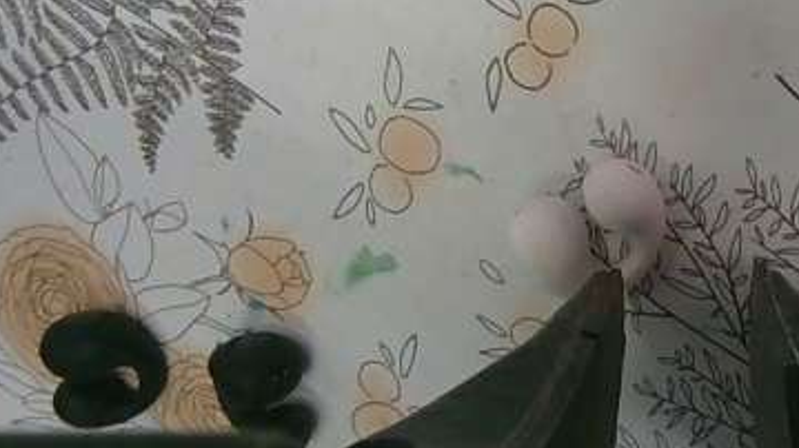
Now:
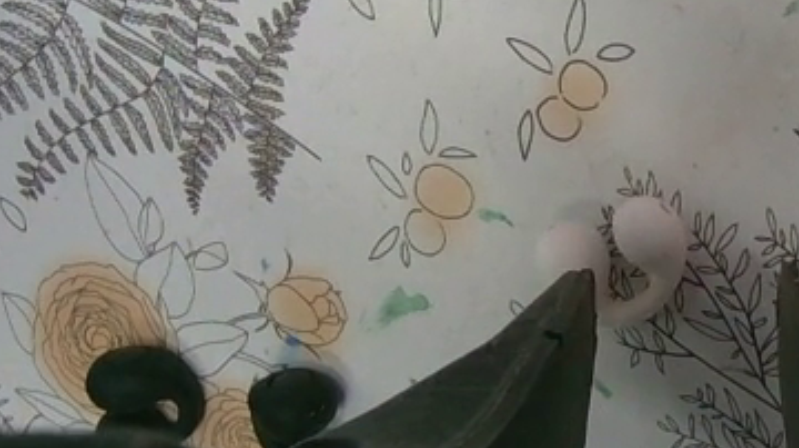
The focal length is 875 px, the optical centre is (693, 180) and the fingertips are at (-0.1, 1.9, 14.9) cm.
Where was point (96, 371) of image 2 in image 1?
[51, 337]
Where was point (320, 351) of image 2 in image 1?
[284, 315]
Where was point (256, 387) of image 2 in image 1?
[217, 352]
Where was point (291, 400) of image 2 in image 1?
[252, 365]
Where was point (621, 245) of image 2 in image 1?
[593, 205]
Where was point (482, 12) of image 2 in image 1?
out of view
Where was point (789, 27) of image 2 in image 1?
out of view
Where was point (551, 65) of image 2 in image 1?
[519, 9]
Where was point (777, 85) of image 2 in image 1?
[757, 27]
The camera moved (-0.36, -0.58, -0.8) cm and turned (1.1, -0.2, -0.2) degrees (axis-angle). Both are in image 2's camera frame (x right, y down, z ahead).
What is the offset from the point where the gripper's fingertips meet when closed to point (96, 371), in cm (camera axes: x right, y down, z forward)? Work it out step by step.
Same point in image 1: (51, 337)
Lens distortion: small
Corrected for the turn = (51, 337) rotated by (-1.1, 0.2, 0.2) degrees = (53, 352)
Parallax in x = 53 - 96 = -43 px
Pixels from centre = 53 - 693 = -640 px
Depth = (focal length × move right - pixels from centre × move ahead) / parallax = (875 × (-0.36) - (-640) × (-0.8)) / (-43) = (-315 - 512) / (-43) = -827 / (-43) = 19.2 cm
Right of the camera ≈ -13.3 cm
Down from the camera ≈ 4.3 cm
Offset = (right, down, depth) - fingertips = (-13.3, 4.3, 19.2) - (-0.1, 1.9, 14.9) = (-13.2, 2.4, 4.3) cm
Is that point where the fingertips would close? no
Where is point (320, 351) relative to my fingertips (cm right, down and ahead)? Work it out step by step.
Same point in image 1: (284, 315)
Lens distortion: small
Corrected for the turn = (284, 315) rotated by (-1.1, 0.2, 0.2) degrees = (286, 331)
Parallax in x = 286 - 320 = -34 px
Pixels from centre = 286 - 693 = -407 px
Depth = (focal length × move right - pixels from centre × move ahead) / parallax = (875 × (-0.36) - (-407) × (-0.8)) / (-34) = (-315 - 325.6) / (-34) = -640.6 / (-34) = 18.8 cm
Right of the camera = (x - centre x) × depth / focal length = (320 - 693) × 18.8 / 875 = -8.0 cm
Down from the camera = (y - centre y) × depth / focal length = (351 - 180) × 18.8 / 875 = 3.7 cm
Offset = (right, down, depth) - fingertips = (-8.0, 3.7, 18.8) - (-0.1, 1.9, 14.9) = (-7.9, 1.8, 3.9) cm
Is that point where the fingertips would close? no
